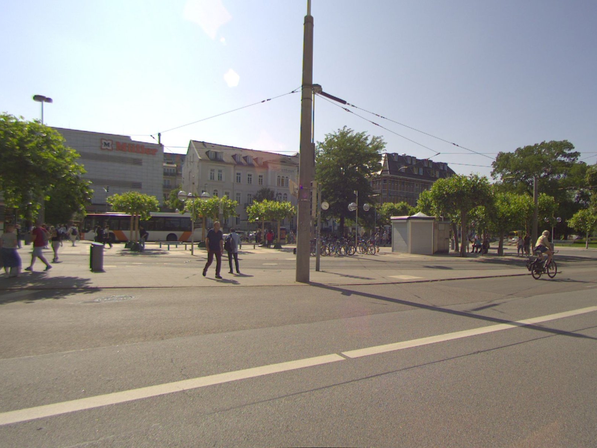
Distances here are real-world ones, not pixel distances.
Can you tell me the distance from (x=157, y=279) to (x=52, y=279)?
2.92 metres

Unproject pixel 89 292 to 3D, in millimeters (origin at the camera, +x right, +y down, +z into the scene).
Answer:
(-5078, 1612, 9344)

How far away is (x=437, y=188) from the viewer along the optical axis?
25125mm

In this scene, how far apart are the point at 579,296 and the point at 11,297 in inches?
539

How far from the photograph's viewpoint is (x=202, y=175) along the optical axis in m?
69.0

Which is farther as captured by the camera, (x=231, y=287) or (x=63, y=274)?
(x=63, y=274)

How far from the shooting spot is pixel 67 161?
12.9 m

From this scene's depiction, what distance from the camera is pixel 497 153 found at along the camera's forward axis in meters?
76.8

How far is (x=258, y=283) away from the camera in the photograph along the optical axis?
1081 cm

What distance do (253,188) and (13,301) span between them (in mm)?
67441

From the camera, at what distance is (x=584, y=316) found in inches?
268

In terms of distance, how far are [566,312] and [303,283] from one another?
6.60m

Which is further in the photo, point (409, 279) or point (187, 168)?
point (187, 168)

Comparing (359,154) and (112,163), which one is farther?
(112,163)

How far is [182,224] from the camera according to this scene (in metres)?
42.1

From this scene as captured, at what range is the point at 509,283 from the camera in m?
11.6

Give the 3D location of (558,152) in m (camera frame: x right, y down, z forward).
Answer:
(52.53, -13.83, 70.80)

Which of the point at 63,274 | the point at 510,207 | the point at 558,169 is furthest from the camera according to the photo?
the point at 558,169

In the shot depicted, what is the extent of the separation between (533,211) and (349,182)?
23.0 metres

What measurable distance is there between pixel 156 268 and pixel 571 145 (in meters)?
86.0

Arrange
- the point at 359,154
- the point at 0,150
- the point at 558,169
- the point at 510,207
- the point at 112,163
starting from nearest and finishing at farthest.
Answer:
1. the point at 0,150
2. the point at 510,207
3. the point at 359,154
4. the point at 112,163
5. the point at 558,169

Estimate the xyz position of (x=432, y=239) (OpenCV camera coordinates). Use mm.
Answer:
(10163, 1157, 27177)

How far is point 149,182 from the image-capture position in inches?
2489
